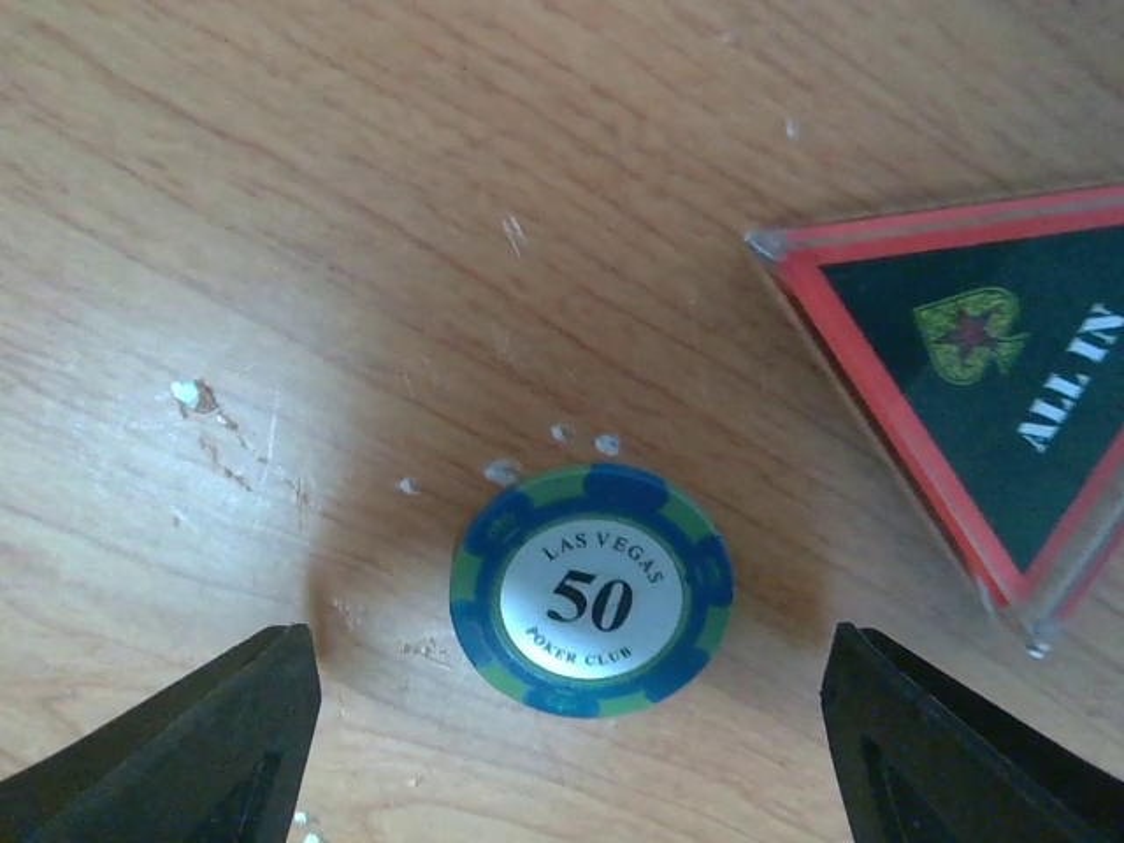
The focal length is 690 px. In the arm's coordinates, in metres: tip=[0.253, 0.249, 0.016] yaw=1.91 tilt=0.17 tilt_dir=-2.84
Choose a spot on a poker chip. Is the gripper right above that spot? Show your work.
Poker chip: pixel (590, 589)
Going straight down, the gripper lands at: (570, 650)
Offset right in the image ≈ 0.003 m
Offset up in the image ≈ 0.009 m
Image right, in the arm's axes = (cos(yaw), sin(yaw)) = (cos(1.91), sin(1.91)) = (-0.333, 0.943)
Image up, in the arm's axes = (-sin(yaw), cos(yaw)) = (-0.943, -0.333)
Move = offset right × image right + offset up × image up = 0.003 × (-0.333, 0.943) + 0.009 × (-0.943, -0.333) = (-0.009, 0.000) m
Goal = tip + move = (0.253, 0.249) + (-0.009, 0.000) = (0.244, 0.249) m
Distance to move = √((-0.009)² + 0.000²) = 0.009 m
Lined up (within 0.02 m)? 0.009 < 0.02, so yes
